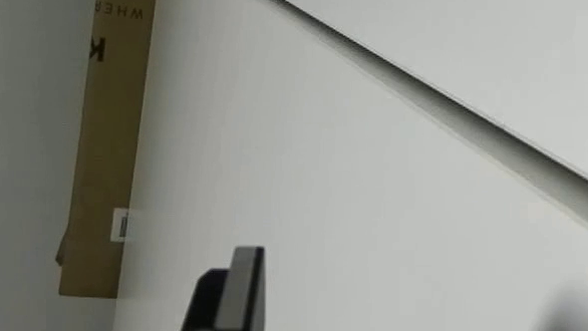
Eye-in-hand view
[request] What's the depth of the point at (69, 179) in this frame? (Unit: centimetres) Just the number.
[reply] 127.0
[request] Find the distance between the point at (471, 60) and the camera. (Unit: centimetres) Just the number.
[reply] 21.2
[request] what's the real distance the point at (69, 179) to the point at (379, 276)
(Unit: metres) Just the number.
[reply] 1.115
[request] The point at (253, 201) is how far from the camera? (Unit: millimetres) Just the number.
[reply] 400
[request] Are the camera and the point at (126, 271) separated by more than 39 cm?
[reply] Yes.
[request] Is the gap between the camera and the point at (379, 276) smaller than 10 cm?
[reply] No.
